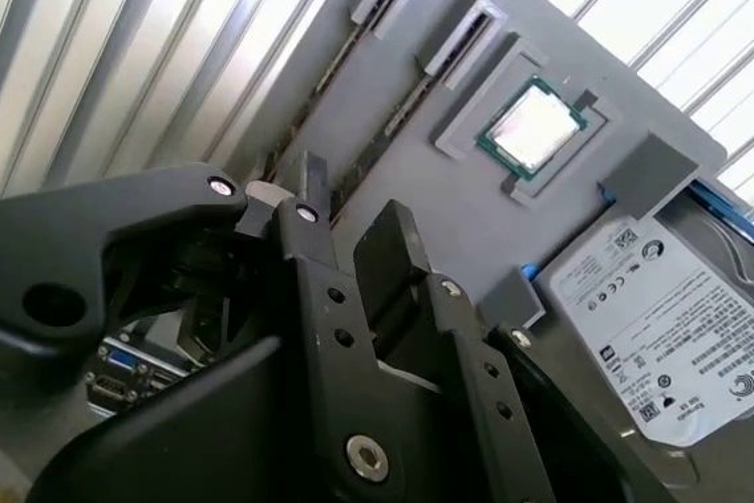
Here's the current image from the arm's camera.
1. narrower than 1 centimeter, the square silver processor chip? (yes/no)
no
